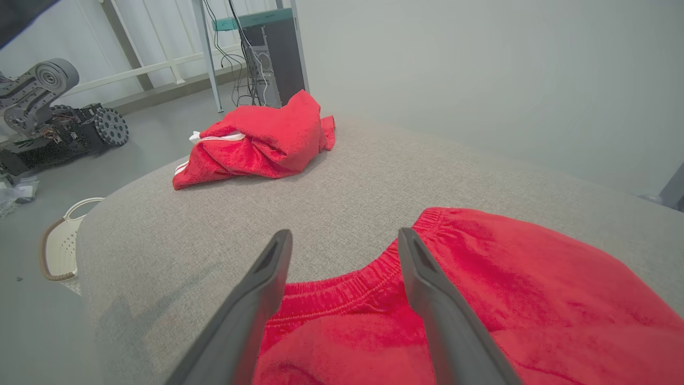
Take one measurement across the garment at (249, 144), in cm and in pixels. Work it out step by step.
Actual span ≈ 22.3 cm
Edge pixels: (188, 160), (334, 123)
Span in pixels = √((334 − 188)² + (160 − 123)²) = 151 px
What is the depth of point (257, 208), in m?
0.294
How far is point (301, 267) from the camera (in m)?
0.225
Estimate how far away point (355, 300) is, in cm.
16.7
